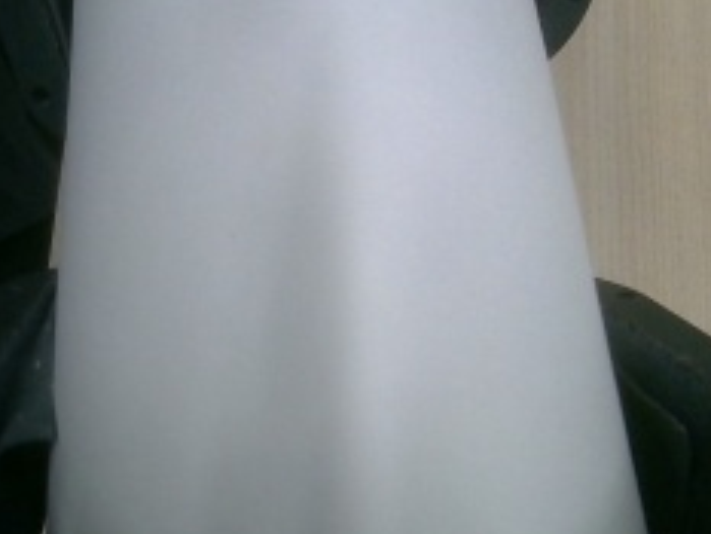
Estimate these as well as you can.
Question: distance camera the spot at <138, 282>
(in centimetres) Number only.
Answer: 6.2

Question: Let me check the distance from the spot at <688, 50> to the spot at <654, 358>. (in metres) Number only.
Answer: 0.158

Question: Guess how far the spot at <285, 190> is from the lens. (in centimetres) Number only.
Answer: 6.2

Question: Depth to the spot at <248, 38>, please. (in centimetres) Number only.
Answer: 6.5

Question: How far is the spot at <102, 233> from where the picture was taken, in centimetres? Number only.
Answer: 6.4

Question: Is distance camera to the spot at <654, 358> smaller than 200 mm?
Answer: yes

